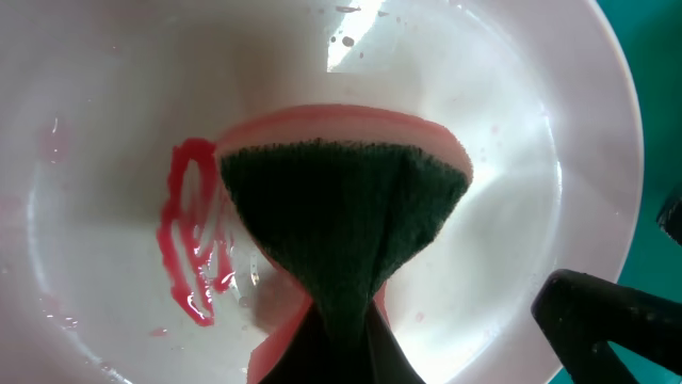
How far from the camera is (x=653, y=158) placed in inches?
4.93

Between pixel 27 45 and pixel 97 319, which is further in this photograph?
pixel 97 319

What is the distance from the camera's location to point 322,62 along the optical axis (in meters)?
0.091

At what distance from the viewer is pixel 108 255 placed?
0.099 meters

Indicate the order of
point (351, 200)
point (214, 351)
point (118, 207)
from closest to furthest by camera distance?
point (351, 200) → point (118, 207) → point (214, 351)

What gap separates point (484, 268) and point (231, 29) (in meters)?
0.113

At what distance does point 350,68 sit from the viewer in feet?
0.305

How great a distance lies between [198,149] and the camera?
0.093m

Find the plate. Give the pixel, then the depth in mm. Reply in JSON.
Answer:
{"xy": [512, 140], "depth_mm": 110}

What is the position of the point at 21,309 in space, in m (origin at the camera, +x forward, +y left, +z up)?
(0.100, 0.094, -0.034)

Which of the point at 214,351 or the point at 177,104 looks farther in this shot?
the point at 214,351

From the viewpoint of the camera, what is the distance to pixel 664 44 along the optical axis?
11.0 centimetres

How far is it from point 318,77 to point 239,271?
0.063 m

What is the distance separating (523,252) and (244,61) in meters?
0.114

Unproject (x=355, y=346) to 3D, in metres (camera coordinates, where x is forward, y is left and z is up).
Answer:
(0.072, -0.003, -0.032)

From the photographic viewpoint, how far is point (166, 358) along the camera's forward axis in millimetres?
116

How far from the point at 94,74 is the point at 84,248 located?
0.159 ft

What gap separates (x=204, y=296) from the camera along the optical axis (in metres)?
0.110
